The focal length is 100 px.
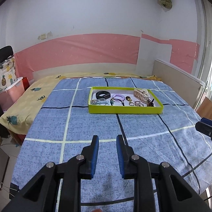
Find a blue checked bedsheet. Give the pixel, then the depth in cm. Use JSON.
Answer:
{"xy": [92, 124], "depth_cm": 29.4}

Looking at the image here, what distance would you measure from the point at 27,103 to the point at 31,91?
31.3 cm

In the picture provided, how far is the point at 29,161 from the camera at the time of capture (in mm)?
165

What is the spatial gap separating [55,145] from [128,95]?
1.181 feet

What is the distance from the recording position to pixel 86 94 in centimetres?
44.0

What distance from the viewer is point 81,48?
49.19 inches

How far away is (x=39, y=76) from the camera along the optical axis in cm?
137.9

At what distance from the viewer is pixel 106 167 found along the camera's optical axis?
0.607ft

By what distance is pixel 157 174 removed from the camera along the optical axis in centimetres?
5.8

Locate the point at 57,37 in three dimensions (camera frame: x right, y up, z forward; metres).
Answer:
(-0.717, 1.020, 1.093)

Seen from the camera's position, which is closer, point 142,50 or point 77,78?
point 77,78

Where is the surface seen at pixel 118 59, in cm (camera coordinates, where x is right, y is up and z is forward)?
(18.1, 69.9, 139.9)

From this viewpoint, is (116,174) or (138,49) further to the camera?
(138,49)

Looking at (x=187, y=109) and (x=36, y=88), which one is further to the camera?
(x=36, y=88)

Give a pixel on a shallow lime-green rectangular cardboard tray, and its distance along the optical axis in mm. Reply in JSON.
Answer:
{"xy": [125, 109], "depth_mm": 330}

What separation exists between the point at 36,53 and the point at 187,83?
2099 mm

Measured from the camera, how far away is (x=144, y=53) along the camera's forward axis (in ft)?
4.37

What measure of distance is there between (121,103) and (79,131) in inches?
7.84

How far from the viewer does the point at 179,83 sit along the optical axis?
0.92 meters
